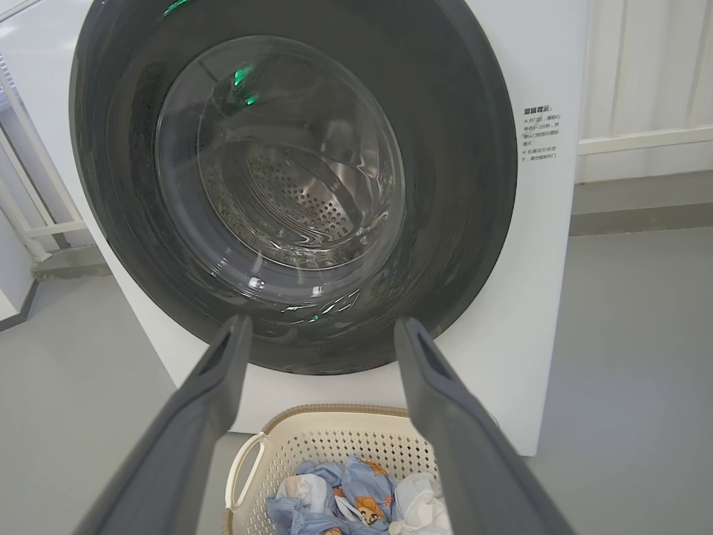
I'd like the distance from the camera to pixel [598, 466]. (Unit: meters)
I'd estimate 0.53 m.
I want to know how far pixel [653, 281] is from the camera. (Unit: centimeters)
Depth: 88 cm.
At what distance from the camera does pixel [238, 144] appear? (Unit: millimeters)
Roughly 409 mm.
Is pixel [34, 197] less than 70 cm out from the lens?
No.
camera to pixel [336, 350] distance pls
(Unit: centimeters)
Depth: 44 cm.
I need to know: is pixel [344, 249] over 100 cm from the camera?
No.
